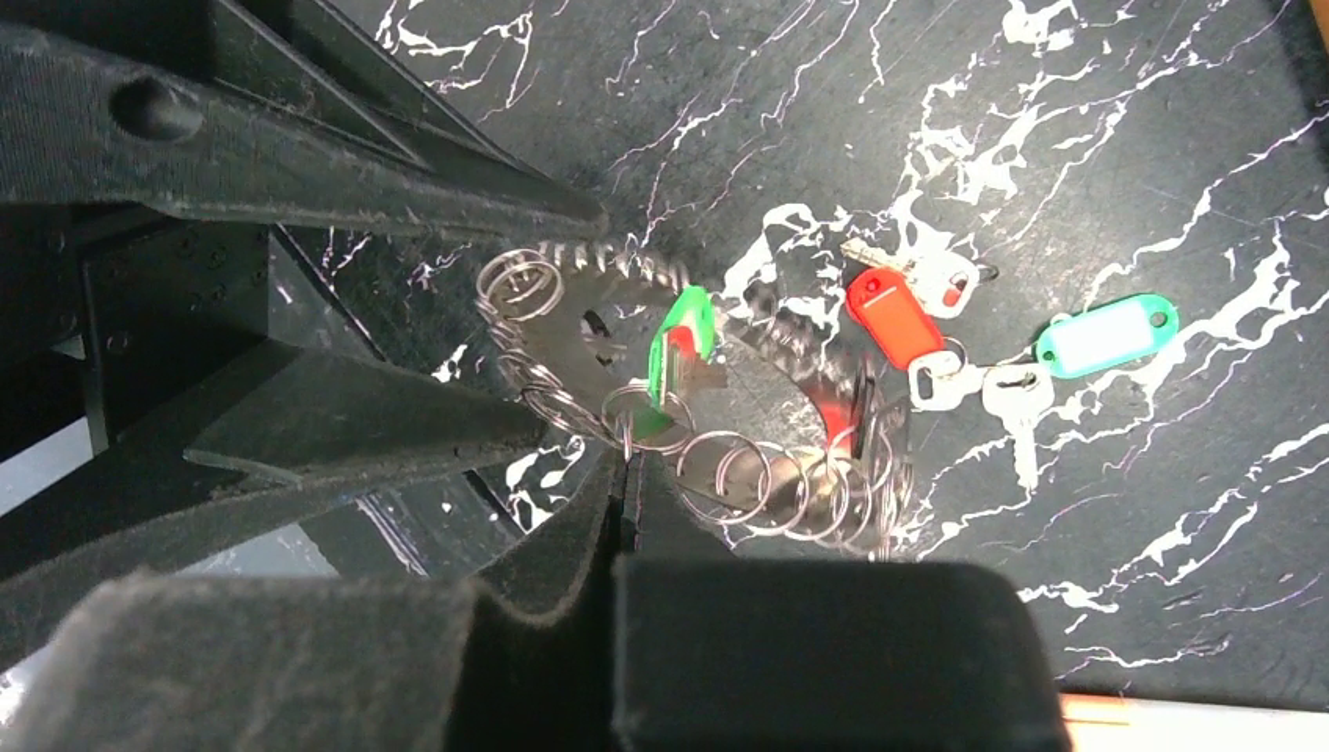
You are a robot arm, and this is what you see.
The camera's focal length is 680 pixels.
If I push the red key seen at (883, 306) from its right side, will it move away from the centre or toward the centre of the photo?
toward the centre

Would pushing the teal-headed key seen at (1119, 332) away from the red key seen at (883, 306) send it rightward in this image?
yes

